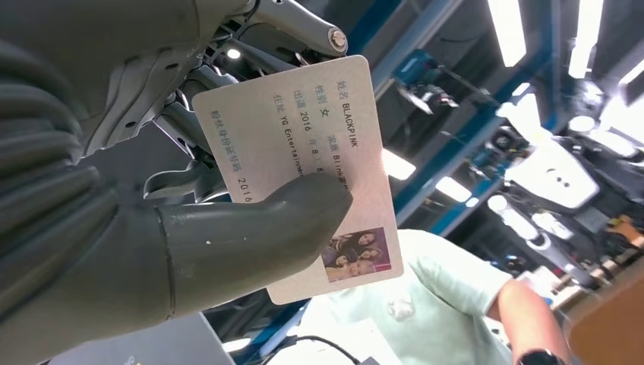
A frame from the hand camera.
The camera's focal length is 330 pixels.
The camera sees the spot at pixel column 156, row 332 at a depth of 18 inches.
